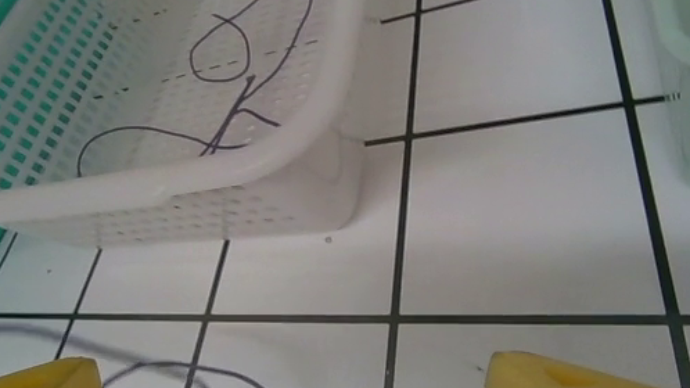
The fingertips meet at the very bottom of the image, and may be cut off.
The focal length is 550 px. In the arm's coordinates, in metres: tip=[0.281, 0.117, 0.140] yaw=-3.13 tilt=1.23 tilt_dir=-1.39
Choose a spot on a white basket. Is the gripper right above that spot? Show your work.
White basket: pixel (143, 197)
Going straight down, the gripper lands: below the image
Error right in the image ≈ -0.069 m
Error up in the image ≈ 0.089 m
Image right, in the arm's axes = (cos(yaw), sin(yaw)) = (cos(-3.13), sin(-3.13)) = (-1.000, -0.012)
Image up, in the arm's axes = (-sin(yaw), cos(yaw)) = (0.012, -1.000)
Move = error right · image right + error up · image up = -0.069 · (-1.000, -0.012) + 0.089 · (0.012, -1.000) = (0.070, -0.088) m
Target = tip + move = (0.281, 0.117) + (0.070, -0.088) = (0.351, 0.029) m
Length of the move = √(0.070² + (-0.088)²) = 0.112 m
Lined up (within 0.02 m)? 0.112 ≥ 0.02, so no
